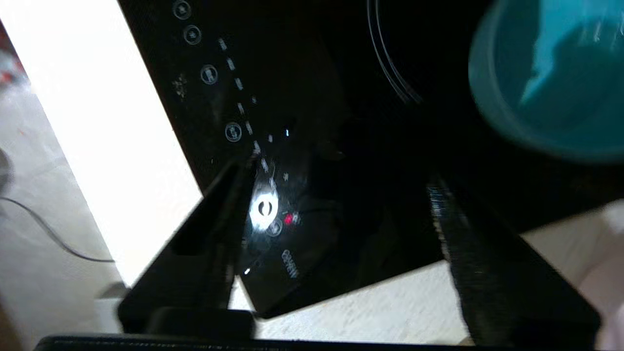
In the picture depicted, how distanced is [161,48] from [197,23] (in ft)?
0.107

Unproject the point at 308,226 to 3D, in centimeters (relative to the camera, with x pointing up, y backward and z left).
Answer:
(-3.6, -24.3, 0.4)

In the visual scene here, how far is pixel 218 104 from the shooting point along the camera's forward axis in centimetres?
23.4

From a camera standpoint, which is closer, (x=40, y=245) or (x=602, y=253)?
(x=602, y=253)

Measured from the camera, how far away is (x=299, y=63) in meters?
0.224

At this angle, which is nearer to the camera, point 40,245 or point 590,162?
point 590,162

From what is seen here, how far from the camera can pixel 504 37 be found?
0.204 m

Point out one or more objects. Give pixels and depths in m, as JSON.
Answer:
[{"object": "black cooktop", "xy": [302, 98], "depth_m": 0.228}, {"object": "light blue bowl", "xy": [550, 78], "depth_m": 0.205}]

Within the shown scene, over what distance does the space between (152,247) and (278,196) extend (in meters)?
0.116

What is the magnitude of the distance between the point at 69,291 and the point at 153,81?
1.560 m

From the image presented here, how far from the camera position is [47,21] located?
242mm

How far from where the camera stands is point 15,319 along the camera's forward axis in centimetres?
126.4

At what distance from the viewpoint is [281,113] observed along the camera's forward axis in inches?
9.09

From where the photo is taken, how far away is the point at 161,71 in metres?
0.235

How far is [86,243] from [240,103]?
1387 millimetres

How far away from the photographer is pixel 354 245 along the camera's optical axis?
24.2cm

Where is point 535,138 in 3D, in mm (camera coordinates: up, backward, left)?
(22, -175, -123)
